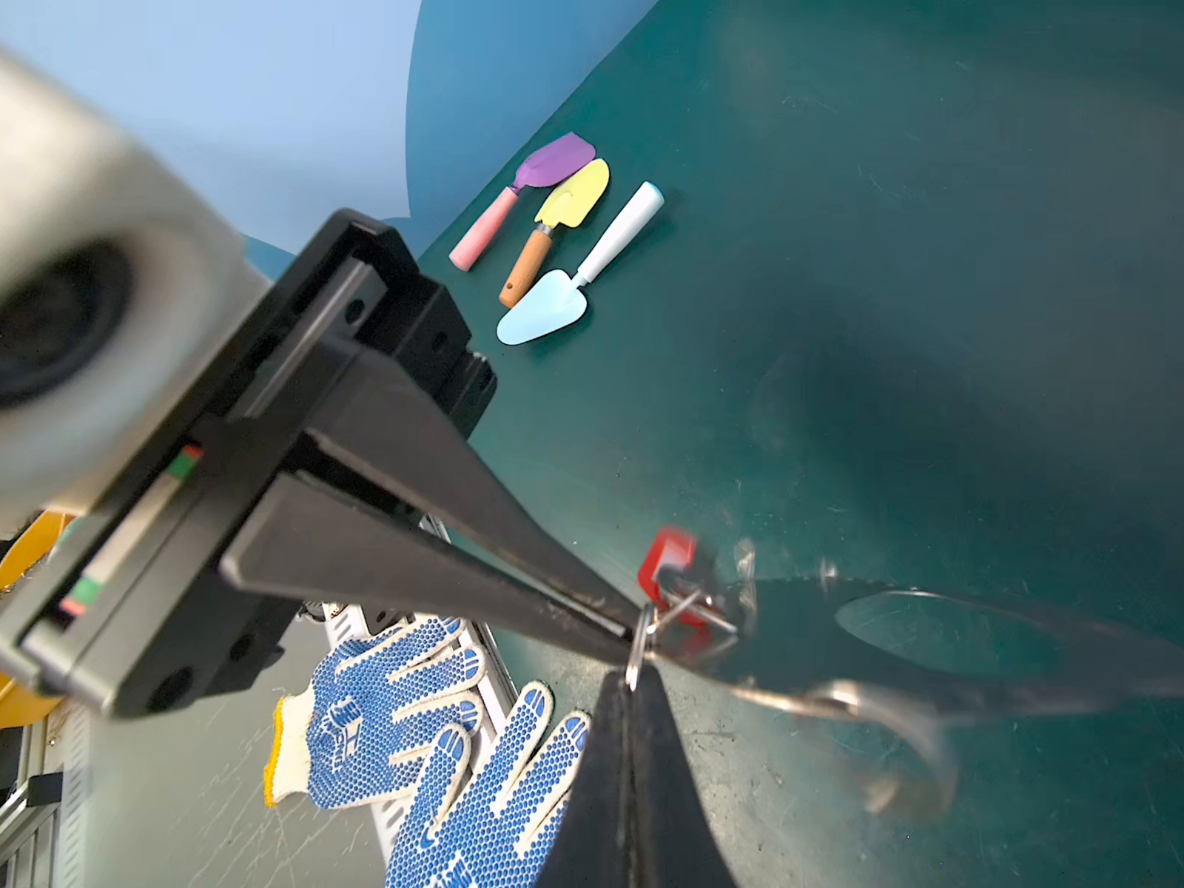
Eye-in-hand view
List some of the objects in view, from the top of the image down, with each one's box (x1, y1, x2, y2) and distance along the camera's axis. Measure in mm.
purple spatula: [449, 132, 596, 271]; 577 mm
yellow spatula: [500, 159, 609, 308]; 540 mm
blue white glove: [264, 616, 486, 809]; 404 mm
blue white glove: [386, 682, 589, 888]; 332 mm

